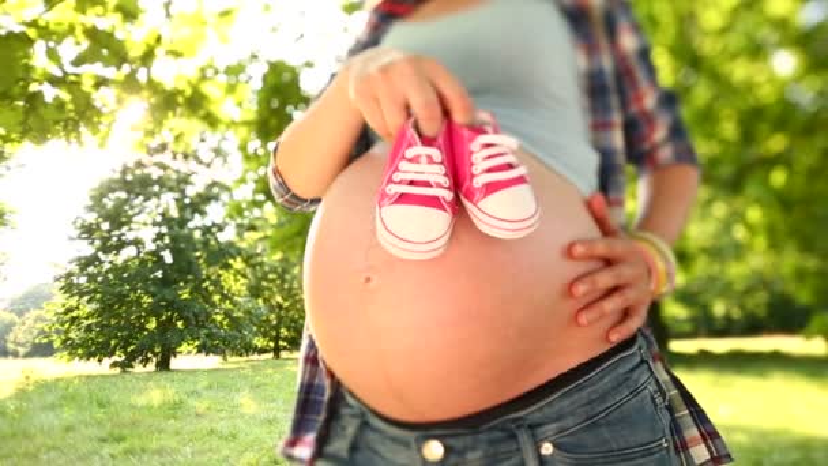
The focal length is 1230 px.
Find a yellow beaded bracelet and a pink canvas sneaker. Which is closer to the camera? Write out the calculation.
Yellow beaded bracelet: at (658, 260), depth ≈ 108.7 cm
Pink canvas sneaker: at (417, 196), depth ≈ 86.2 cm
Depths: 86.2 < 108.7
Closer: pink canvas sneaker
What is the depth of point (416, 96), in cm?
85.0
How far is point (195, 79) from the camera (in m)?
1.59
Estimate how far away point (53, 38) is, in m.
1.32
